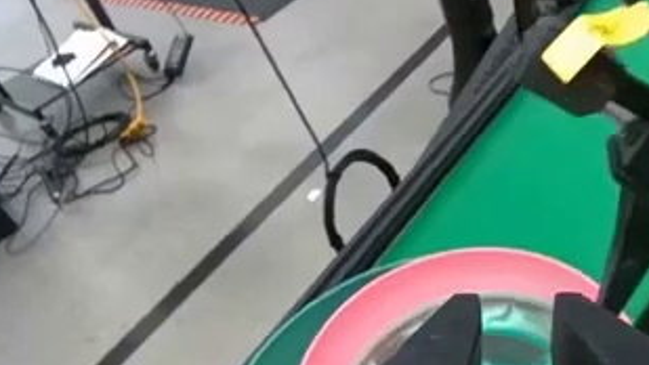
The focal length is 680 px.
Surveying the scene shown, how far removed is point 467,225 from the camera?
538 mm

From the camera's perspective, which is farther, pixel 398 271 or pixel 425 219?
pixel 425 219

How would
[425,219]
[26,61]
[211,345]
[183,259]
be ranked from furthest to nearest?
1. [26,61]
2. [183,259]
3. [211,345]
4. [425,219]

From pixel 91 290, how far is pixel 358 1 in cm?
179.8

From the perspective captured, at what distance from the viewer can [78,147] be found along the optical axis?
2.919m

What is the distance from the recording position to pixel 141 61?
3.394m

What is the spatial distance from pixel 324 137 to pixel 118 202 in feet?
2.510

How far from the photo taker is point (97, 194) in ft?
8.738

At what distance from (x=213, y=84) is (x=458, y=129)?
2.540 meters

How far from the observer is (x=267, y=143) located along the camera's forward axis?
2.569 metres

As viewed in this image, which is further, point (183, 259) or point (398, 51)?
point (398, 51)

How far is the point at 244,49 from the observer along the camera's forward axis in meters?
3.232

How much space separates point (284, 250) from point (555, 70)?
6.154 ft

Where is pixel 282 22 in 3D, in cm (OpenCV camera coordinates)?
(-17.8, -75.5, 334.4)

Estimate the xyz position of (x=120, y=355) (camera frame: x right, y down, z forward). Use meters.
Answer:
(-0.537, 0.472, 1.947)

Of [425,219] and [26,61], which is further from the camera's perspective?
[26,61]

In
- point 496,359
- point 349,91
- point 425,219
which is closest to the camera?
point 496,359

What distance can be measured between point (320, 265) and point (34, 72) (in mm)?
1962

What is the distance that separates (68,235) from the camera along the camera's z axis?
2509mm

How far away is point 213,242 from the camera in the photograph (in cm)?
221.6

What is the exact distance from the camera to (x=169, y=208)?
8.020 feet

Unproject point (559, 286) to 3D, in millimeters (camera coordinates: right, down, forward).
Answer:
(145, 64, 400)

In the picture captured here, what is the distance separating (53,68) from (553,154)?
301.7cm
